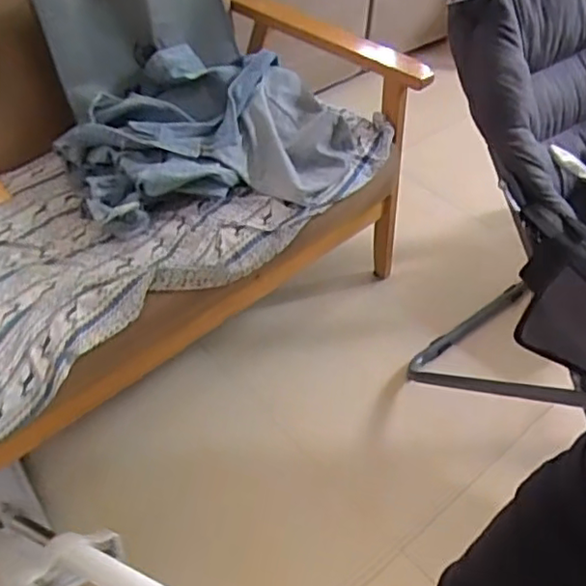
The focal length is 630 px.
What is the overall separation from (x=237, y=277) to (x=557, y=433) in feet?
2.265

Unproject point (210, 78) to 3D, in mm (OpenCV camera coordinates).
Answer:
(-154, -403, 1191)

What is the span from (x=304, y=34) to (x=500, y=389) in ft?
2.578

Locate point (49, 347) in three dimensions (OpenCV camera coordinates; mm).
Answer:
(-342, 76, 883)

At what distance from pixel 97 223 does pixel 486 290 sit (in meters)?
0.949

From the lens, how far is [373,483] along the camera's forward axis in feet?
3.923

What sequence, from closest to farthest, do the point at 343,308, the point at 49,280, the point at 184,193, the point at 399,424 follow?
the point at 49,280 < the point at 184,193 < the point at 399,424 < the point at 343,308

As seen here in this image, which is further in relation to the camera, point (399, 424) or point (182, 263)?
point (399, 424)

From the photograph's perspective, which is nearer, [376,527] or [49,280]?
[49,280]

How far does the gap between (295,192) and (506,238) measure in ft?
2.370

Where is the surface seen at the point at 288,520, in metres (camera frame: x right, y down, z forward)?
(-0.009, 0.421, 1.156)

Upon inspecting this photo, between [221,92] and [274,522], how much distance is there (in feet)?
2.631

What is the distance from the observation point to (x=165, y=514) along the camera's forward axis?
114.9 cm

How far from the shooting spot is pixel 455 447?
121.8 cm

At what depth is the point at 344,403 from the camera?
1.258 metres

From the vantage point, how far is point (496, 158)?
0.852 meters

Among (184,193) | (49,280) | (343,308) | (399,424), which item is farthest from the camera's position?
(343,308)

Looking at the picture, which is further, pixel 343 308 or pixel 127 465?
pixel 343 308

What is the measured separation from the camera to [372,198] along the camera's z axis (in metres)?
1.241

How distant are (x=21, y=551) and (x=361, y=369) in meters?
0.696

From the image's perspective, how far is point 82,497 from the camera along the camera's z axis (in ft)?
3.692

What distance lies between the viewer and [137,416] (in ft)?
3.808

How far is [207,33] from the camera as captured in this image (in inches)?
48.46
